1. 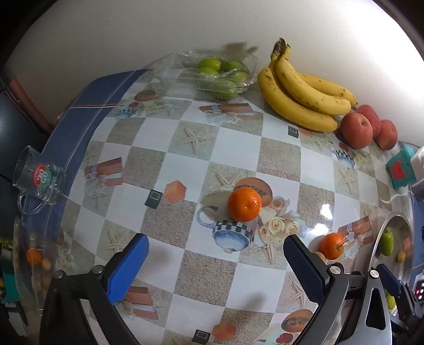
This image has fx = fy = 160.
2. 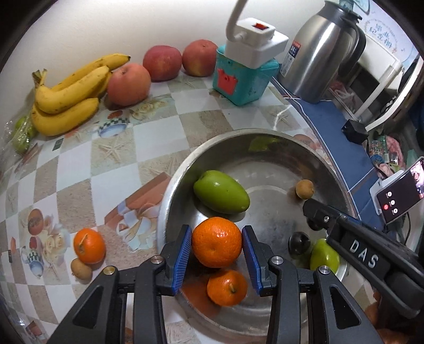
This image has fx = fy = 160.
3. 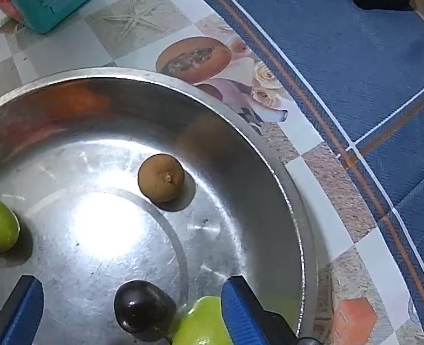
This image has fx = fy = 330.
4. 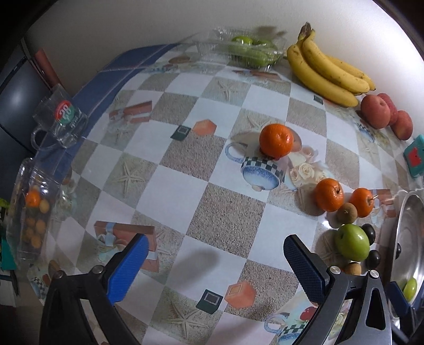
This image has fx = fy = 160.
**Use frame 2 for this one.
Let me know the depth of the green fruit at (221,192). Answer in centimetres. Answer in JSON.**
{"result_cm": 14.8}

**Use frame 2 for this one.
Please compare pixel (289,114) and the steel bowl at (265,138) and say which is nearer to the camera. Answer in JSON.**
{"result": "steel bowl at (265,138)"}

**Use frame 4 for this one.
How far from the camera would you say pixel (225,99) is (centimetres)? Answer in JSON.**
{"result_cm": 22.0}

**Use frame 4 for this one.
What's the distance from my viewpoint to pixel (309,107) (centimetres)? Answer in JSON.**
{"result_cm": 20.9}

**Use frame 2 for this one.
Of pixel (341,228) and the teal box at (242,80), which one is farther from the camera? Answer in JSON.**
{"result": "teal box at (242,80)"}

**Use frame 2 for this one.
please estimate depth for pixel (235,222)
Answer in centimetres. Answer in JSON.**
{"result_cm": 17.2}

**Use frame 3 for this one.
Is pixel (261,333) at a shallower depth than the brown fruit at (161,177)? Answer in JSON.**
{"result": true}

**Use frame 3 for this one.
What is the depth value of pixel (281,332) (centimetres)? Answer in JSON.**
{"result_cm": 8.3}

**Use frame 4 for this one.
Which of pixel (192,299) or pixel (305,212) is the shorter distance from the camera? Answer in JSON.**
{"result": "pixel (192,299)"}

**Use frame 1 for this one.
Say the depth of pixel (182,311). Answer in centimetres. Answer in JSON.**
{"result_cm": 16.0}

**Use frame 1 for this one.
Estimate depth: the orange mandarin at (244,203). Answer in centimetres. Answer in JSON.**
{"result_cm": 17.5}

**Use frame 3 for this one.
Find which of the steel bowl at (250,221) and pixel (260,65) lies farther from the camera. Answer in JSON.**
{"result": "pixel (260,65)"}

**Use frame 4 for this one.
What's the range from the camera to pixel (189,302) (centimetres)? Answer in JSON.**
{"result_cm": 13.5}

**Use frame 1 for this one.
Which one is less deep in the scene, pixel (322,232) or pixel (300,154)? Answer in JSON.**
{"result": "pixel (322,232)"}

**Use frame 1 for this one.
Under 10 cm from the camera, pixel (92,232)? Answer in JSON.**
{"result": false}

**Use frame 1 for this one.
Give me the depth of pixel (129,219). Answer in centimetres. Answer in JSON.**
{"result_cm": 20.3}

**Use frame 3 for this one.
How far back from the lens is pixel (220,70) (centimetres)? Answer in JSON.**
{"result_cm": 21.7}

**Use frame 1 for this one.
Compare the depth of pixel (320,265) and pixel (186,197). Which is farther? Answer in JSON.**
{"result": "pixel (186,197)"}

